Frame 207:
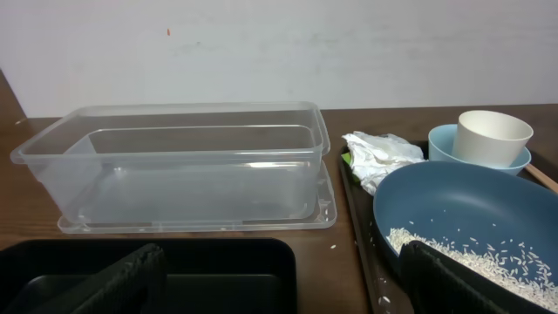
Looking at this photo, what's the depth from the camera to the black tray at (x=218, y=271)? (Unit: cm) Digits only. 27.0
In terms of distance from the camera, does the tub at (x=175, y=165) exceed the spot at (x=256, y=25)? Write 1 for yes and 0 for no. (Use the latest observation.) 0
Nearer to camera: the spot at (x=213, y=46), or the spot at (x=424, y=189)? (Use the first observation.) spot at (x=424, y=189)
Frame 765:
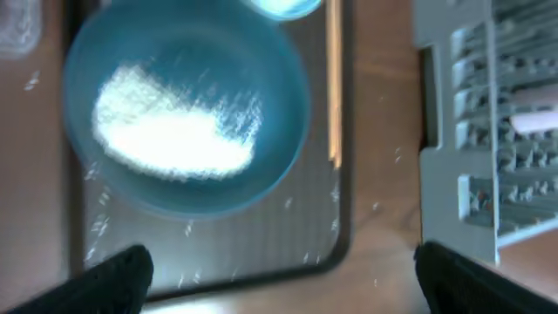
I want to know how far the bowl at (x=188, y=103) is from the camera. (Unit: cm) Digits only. 27.7
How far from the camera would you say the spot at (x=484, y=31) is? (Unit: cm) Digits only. 33.7
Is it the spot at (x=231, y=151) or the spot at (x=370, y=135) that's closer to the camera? spot at (x=231, y=151)
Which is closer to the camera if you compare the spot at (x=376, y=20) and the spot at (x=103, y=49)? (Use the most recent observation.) spot at (x=103, y=49)
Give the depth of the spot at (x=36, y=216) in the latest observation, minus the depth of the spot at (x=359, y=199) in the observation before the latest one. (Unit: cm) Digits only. -12.3
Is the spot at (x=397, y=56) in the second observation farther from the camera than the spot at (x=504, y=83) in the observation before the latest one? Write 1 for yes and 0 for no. 0
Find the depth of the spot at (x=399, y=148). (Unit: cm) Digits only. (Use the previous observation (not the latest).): 39.9
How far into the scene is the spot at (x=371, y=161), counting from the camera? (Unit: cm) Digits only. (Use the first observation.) 36.4
